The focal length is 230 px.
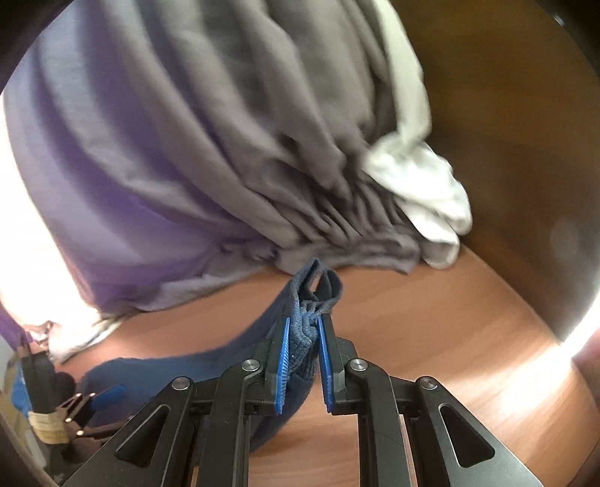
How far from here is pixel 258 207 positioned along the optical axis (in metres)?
0.289

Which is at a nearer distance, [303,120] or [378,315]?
[303,120]

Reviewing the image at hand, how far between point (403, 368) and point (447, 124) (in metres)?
0.292

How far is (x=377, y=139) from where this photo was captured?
0.868ft

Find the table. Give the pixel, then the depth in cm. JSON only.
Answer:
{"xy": [431, 337], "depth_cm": 20.5}

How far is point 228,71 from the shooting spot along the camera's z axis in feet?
0.582

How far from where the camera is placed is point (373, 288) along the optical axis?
293mm

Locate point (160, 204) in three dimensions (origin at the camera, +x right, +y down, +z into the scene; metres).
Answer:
(-0.209, -0.073, 0.289)

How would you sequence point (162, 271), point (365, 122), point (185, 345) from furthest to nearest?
point (162, 271)
point (185, 345)
point (365, 122)

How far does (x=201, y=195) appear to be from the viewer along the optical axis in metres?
0.318

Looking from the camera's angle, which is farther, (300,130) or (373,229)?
(373,229)

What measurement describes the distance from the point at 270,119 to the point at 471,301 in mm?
308

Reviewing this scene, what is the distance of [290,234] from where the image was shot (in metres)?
0.340

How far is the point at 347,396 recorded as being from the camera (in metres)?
0.064

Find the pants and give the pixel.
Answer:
[300,337]

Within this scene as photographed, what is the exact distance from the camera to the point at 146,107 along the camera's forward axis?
18.5cm

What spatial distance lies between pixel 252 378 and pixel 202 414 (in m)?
0.023

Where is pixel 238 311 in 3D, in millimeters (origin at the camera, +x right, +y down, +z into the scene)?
(-99, 89, 341)

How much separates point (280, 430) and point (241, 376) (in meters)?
0.171
